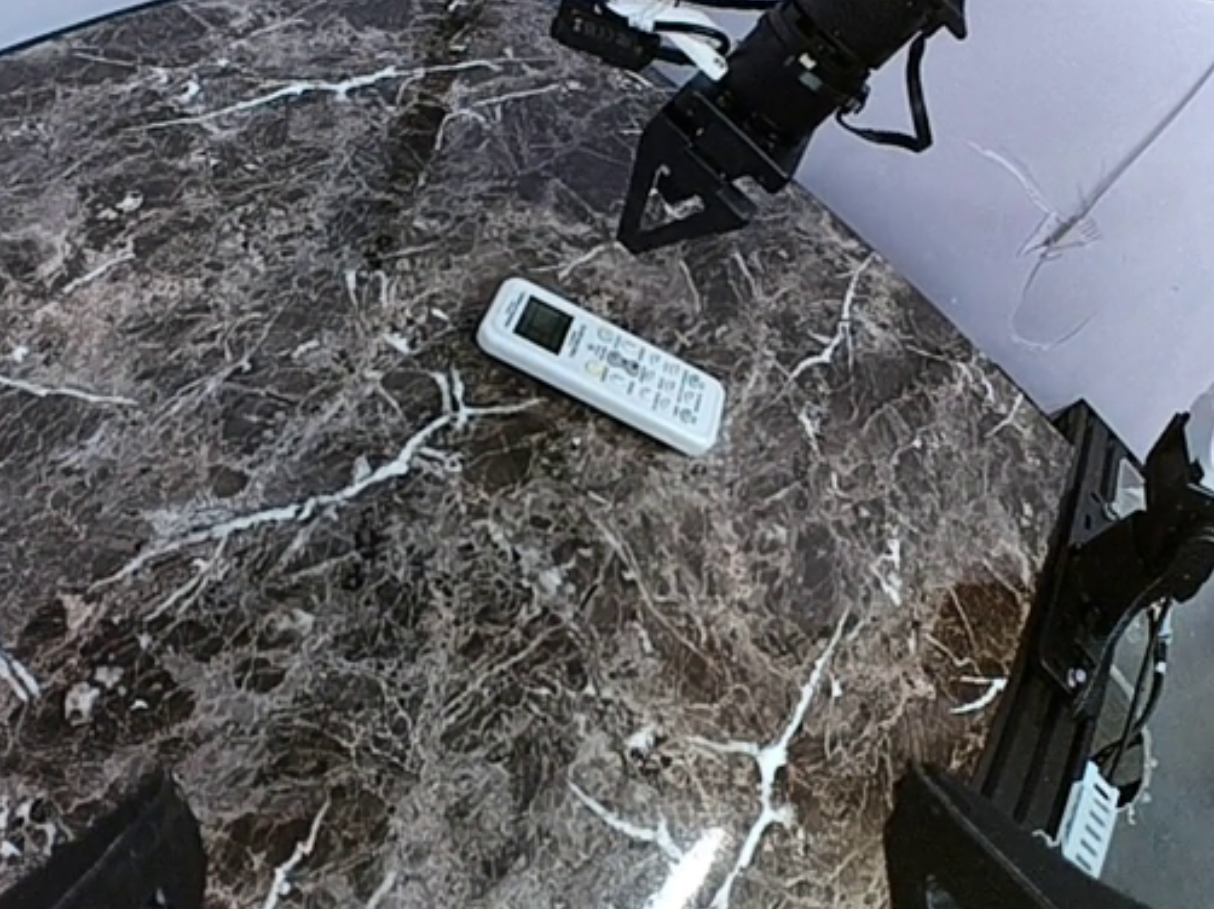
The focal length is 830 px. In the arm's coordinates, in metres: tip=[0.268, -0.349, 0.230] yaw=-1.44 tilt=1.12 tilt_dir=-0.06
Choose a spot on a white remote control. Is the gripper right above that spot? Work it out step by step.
White remote control: pixel (535, 332)
Where the gripper would land: (329, 895)
Offset right in the image ≈ 0.072 m
Offset up in the image ≈ 0.263 m
Image right, in the arm's axes = (cos(yaw), sin(yaw)) = (cos(-1.44), sin(-1.44)) = (0.130, -0.991)
Image up, in the arm's axes = (-sin(yaw), cos(yaw)) = (0.991, 0.130)
Move = offset right × image right + offset up × image up = 0.072 × (0.130, -0.991) + 0.263 × (0.991, 0.130) = (0.270, -0.037) m
Goal = tip + move = (0.268, -0.349) + (0.270, -0.037) = (0.538, -0.386) m
Distance to move = √(0.270² + (-0.037)²) = 0.273 m
Lined up (within 0.02 m)? 0.273 ≥ 0.02, so no
